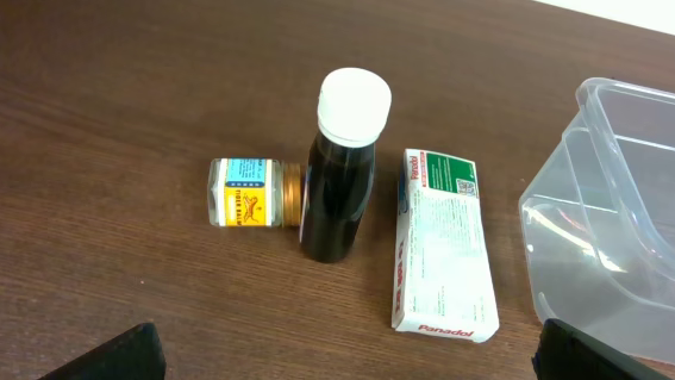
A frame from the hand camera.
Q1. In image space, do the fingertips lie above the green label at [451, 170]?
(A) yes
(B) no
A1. B

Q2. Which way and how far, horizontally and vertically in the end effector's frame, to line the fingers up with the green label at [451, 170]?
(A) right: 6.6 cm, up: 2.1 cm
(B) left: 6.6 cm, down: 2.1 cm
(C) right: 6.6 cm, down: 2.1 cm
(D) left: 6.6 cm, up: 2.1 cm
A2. C

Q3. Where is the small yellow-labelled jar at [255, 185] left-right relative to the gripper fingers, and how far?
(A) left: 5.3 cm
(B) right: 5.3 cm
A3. A

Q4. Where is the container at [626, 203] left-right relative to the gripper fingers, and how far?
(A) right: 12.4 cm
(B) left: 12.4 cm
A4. A

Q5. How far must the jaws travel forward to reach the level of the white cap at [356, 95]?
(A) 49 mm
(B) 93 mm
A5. B

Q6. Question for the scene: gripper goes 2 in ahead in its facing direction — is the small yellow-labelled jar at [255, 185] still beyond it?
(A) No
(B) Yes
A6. B

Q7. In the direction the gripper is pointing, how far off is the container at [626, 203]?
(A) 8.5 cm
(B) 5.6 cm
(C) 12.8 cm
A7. A

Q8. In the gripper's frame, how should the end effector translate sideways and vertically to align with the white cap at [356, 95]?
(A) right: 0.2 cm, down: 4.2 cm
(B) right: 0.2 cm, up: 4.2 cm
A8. B

